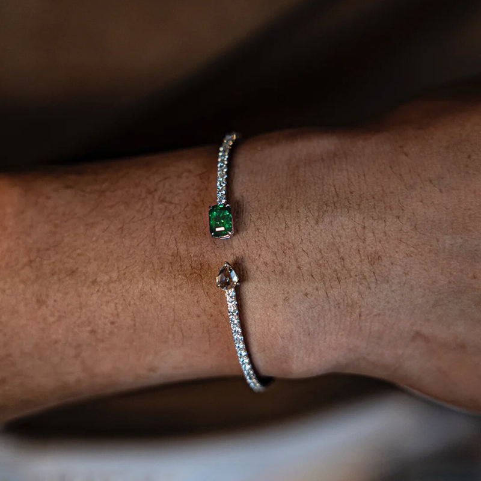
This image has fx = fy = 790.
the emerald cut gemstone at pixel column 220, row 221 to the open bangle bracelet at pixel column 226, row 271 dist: 11 millimeters
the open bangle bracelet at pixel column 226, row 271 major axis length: 58 millimeters
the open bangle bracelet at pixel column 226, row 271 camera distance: 180 millimeters
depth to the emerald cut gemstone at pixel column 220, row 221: 181 millimeters
